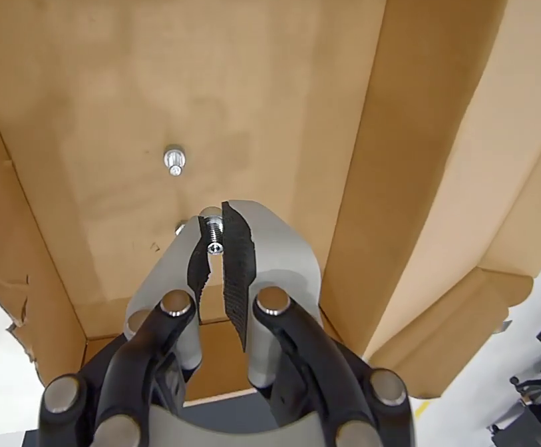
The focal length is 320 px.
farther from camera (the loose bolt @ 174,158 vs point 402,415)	the loose bolt @ 174,158
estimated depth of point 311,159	8 in
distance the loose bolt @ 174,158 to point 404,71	5 in
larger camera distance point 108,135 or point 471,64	point 108,135
